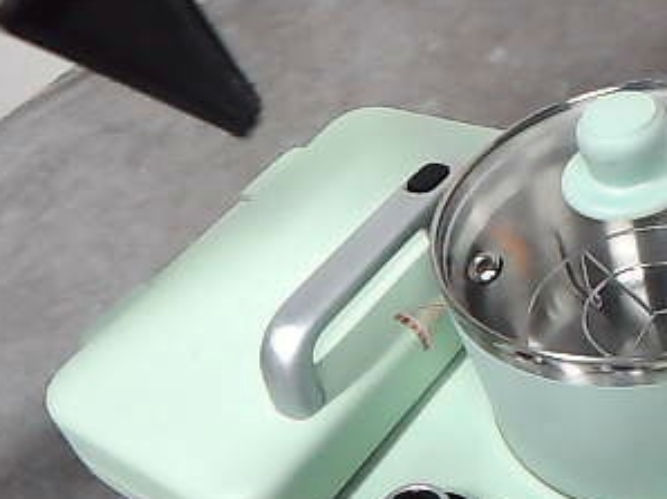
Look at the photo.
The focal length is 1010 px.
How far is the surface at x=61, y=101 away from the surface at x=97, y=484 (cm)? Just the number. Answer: 48.9
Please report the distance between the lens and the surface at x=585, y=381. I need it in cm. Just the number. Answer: 32.1
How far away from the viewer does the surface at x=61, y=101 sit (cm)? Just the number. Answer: 96.4
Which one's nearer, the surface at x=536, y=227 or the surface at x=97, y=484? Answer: surface at x=536, y=227
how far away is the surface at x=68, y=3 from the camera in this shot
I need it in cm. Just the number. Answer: 37.2
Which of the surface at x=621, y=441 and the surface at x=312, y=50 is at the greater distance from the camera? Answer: surface at x=312, y=50
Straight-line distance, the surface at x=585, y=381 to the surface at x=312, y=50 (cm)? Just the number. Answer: 59.5
